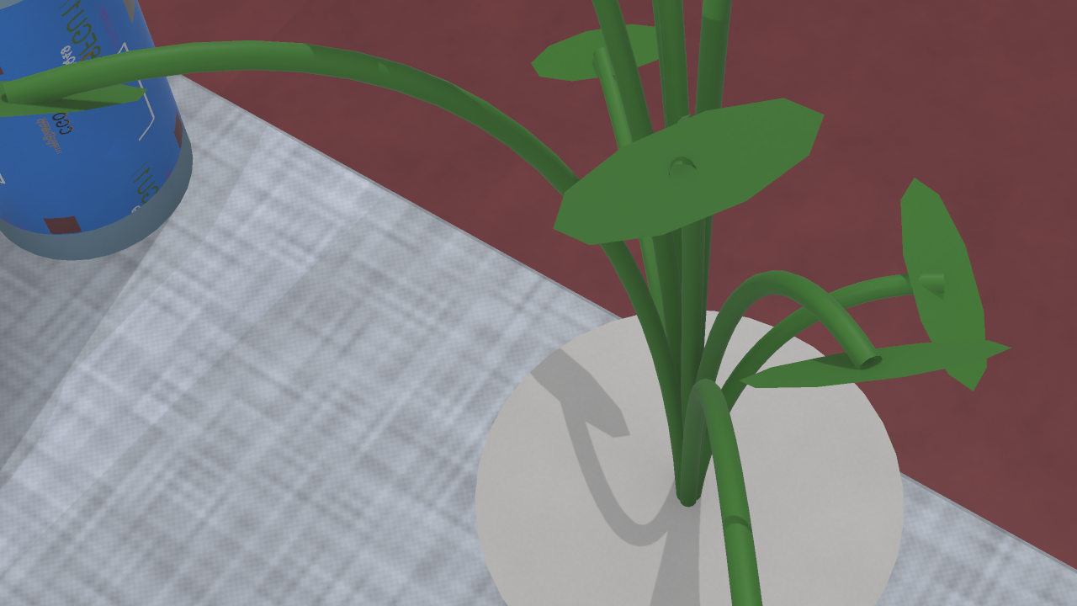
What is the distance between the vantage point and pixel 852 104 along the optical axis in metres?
1.716

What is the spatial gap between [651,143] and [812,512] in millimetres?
194

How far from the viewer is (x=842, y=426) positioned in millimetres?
430

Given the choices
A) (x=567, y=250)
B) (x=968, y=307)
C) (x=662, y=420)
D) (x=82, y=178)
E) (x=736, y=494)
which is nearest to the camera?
(x=736, y=494)

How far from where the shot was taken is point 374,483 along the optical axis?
1.733 ft

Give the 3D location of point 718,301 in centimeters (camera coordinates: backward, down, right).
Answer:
(-161.4, -0.1, 15.9)

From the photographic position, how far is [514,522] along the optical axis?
42.2cm

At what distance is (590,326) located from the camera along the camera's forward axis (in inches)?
21.70

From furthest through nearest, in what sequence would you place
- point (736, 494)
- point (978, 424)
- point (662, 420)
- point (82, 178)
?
point (978, 424)
point (82, 178)
point (662, 420)
point (736, 494)

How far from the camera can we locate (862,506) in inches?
16.50

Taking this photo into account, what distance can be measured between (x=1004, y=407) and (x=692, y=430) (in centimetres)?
123.2

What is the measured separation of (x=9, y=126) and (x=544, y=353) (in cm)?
16.8

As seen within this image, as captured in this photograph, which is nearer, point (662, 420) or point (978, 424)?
point (662, 420)

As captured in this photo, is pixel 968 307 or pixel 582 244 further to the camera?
pixel 582 244

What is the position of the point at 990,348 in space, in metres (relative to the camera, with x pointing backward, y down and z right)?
(-0.262, 0.006, 0.065)

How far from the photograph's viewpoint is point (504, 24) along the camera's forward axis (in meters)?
1.789

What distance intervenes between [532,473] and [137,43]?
19.1cm

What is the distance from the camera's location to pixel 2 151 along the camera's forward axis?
524 mm

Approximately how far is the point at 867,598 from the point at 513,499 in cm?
8.4

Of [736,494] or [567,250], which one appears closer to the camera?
[736,494]

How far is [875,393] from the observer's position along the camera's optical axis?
155.8 cm

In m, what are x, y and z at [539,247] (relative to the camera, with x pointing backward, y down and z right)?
(-1.654, -0.051, 0.001)

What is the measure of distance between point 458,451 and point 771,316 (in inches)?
43.14
